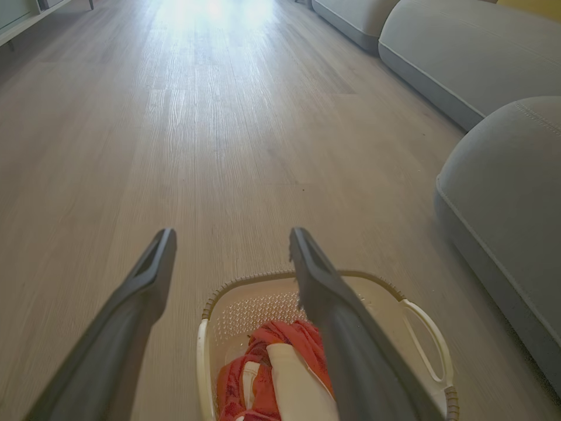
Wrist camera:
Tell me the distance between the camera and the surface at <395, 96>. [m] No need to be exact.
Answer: About 1.35 m.
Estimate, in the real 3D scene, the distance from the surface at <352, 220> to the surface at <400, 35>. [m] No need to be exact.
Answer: About 1.15 m.
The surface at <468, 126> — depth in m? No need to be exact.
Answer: About 1.13 m.
